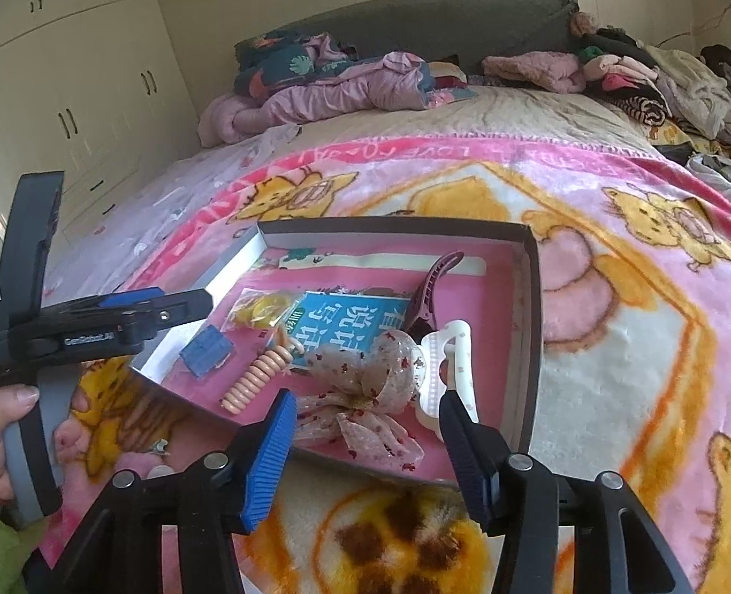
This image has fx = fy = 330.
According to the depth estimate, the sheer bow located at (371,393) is 180 mm from the camera.
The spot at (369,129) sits 862 mm from the camera.
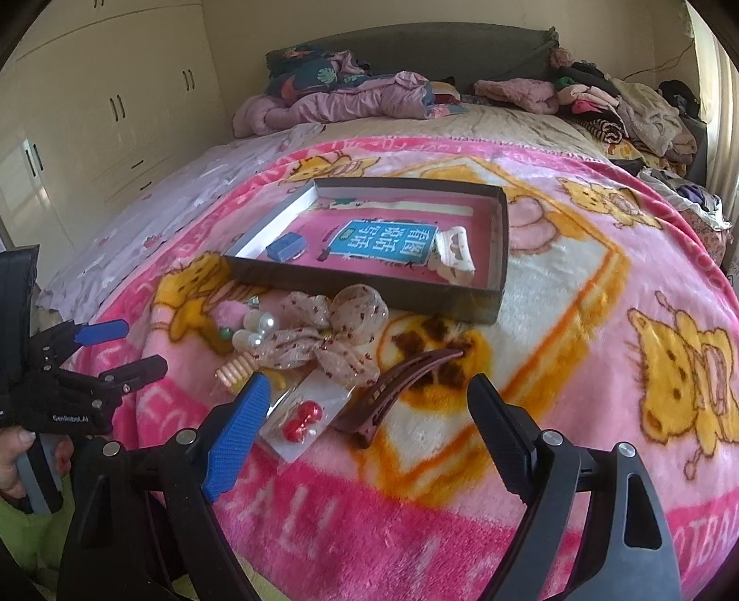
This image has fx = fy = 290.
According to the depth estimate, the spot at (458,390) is 203 mm from the camera.
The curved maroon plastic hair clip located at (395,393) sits 187 mm from the camera.
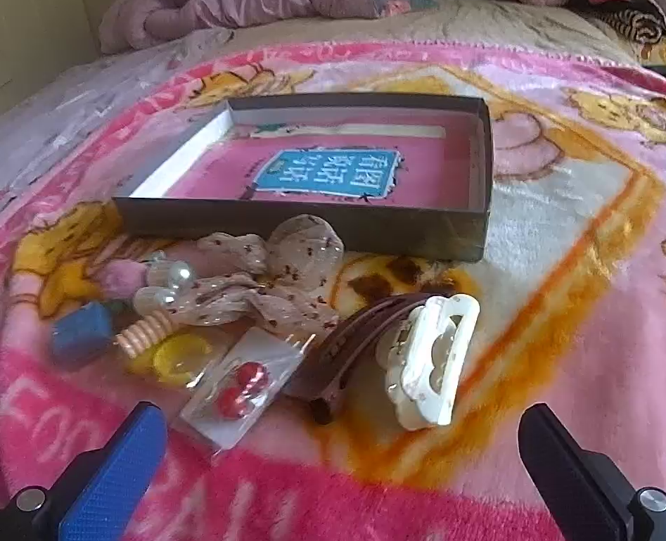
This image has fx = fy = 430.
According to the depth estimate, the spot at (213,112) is 471 mm from the camera.
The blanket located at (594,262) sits 260 mm from the camera.
